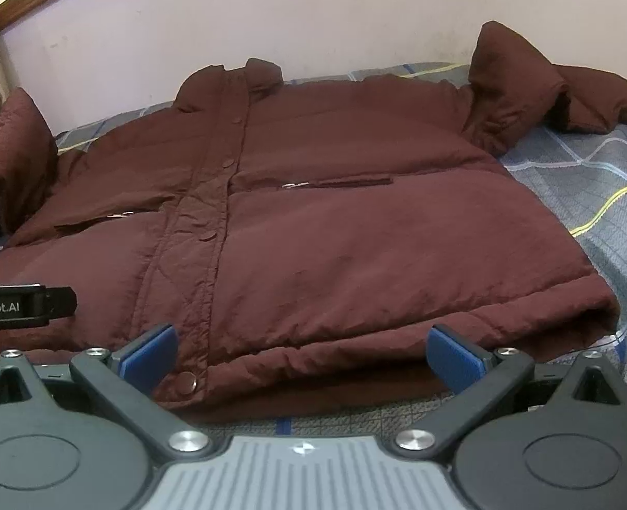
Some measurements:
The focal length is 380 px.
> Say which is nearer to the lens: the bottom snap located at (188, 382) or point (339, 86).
The bottom snap located at (188, 382)
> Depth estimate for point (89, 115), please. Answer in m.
0.682 m
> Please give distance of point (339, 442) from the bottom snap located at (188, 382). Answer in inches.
6.1 in
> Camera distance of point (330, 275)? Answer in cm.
22.2 cm
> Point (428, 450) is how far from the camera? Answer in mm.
55 mm
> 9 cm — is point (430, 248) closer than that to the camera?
No
